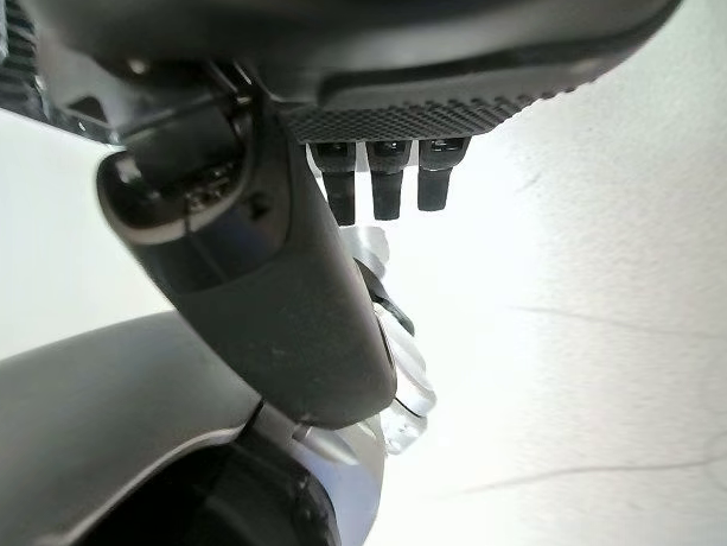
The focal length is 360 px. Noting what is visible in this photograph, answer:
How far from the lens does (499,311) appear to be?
633 millimetres

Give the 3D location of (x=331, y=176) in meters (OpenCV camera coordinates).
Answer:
(-0.012, -0.037, 0.138)

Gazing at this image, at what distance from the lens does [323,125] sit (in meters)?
0.074

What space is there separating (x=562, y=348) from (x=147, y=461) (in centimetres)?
68.6

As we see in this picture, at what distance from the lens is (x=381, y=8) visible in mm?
45

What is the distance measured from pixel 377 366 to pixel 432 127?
58 millimetres

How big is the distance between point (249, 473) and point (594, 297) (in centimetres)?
68.5

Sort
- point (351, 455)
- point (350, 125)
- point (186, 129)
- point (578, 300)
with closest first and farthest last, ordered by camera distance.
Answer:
point (186, 129)
point (350, 125)
point (351, 455)
point (578, 300)

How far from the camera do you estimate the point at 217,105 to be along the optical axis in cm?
4.9

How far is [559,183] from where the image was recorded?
0.628 m

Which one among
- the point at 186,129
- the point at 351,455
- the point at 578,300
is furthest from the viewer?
the point at 578,300

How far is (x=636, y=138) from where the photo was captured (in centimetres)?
62.3

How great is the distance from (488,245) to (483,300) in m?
0.098

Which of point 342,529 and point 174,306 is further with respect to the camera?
point 342,529

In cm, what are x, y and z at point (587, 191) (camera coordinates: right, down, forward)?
(38.3, -13.8, 62.6)

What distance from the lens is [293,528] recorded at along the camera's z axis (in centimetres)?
8.6

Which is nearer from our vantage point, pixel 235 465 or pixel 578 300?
pixel 235 465

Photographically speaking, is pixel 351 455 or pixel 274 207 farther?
pixel 351 455

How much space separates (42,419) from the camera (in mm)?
72

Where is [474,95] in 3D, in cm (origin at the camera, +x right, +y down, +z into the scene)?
(1.9, -3.0, 6.2)

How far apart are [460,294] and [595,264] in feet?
0.766

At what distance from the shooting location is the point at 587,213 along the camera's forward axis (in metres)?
0.625
